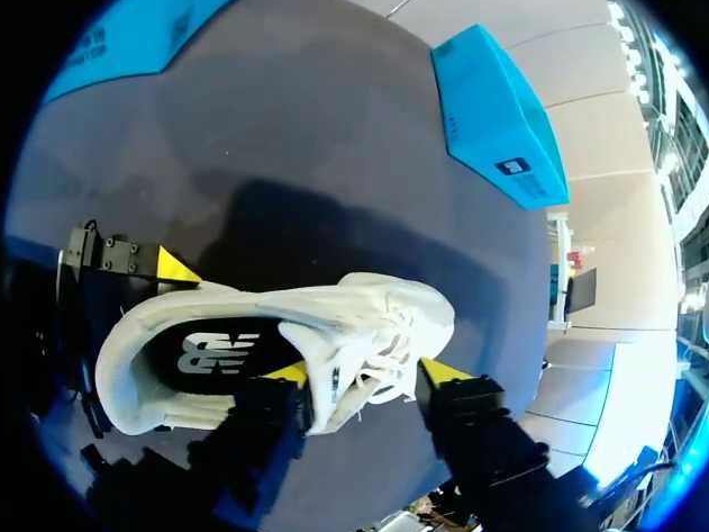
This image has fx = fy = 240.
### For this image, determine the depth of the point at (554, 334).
137.9 centimeters

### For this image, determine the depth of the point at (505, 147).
26.8 centimeters

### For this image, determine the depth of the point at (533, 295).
51.5 centimeters

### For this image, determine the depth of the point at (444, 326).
21.0 centimeters

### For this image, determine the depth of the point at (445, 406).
7.0 centimeters

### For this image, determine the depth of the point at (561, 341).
130.9 centimeters

